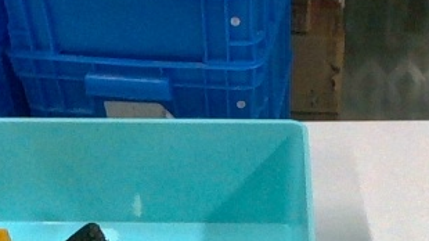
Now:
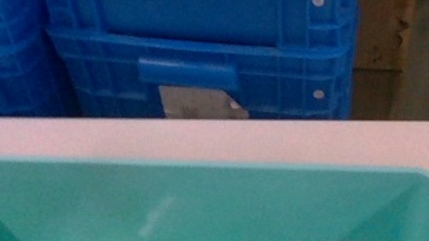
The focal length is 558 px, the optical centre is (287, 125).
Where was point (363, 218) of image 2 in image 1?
[253, 165]
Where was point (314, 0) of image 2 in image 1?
[232, 20]
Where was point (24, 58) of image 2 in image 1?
out of view
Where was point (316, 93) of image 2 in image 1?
[239, 103]
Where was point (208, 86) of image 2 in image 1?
[146, 99]
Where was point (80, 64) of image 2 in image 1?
[35, 82]
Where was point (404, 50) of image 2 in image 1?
[338, 93]
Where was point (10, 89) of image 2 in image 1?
out of view
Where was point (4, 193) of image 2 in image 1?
out of view
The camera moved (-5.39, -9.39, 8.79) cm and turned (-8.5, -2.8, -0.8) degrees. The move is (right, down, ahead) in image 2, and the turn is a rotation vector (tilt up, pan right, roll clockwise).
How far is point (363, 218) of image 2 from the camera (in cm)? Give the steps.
In image 1: (253, 165)
Lens distortion: small
Without the rotation = (253, 165) rotated by (8.5, 2.8, 0.8) degrees = (280, 82)
Disparity in y = 82 - 218 = -136 px
Pixels from centre = 82 - 125 = -43 px
Depth = (focal length * move down - pixels from centre * move ahead) / disparity = (558 * (-9.39) - (-43) * 8.79) / (-136) = (-5239.62 - (-377.97)) / (-136) = -4861.65 / (-136) = 35.7 cm
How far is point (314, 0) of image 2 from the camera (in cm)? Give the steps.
In image 1: (232, 20)
Lens distortion: small
Without the rotation = (232, 20) rotated by (8.5, 2.8, 0.8) degrees = (260, -69)
Disparity in y = -69 - 0 = -69 px
Pixels from centre = -69 - 125 = -194 px
Depth = (focal length * move down - pixels from centre * move ahead) / disparity = (558 * (-9.39) - (-194) * 8.79) / (-69) = (-5239.62 - (-1705.26)) / (-69) = -3534.36 / (-69) = 51.2 cm
